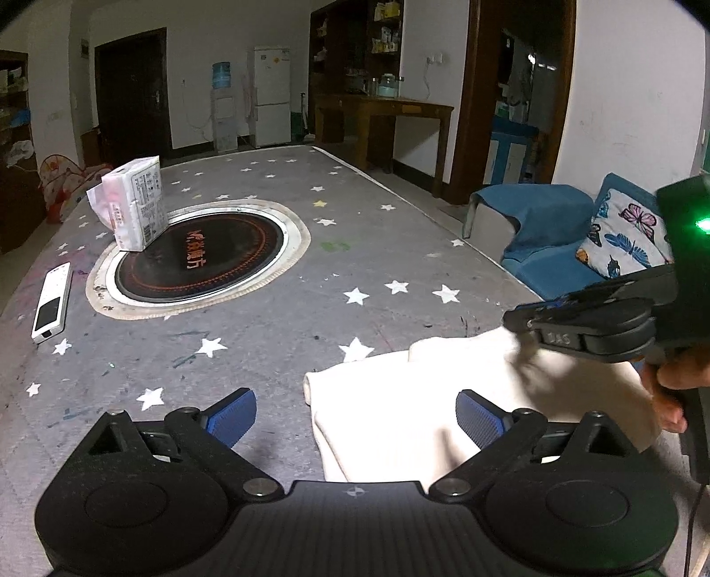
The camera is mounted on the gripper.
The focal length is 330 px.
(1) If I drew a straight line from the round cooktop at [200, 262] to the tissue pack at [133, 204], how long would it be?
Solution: 13.5cm
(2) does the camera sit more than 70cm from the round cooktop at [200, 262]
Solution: nope
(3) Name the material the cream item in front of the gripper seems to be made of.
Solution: Soft fabric
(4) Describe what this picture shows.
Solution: A gripper faces a cream cloth on a grey, star-patterned table in a home, while a hand holds another black gripper device at the right.
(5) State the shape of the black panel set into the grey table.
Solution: The black panel is round.
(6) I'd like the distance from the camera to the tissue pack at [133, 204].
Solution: 34.9cm
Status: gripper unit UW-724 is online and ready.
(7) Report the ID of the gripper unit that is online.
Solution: The gripper unit's ID is UW-724.
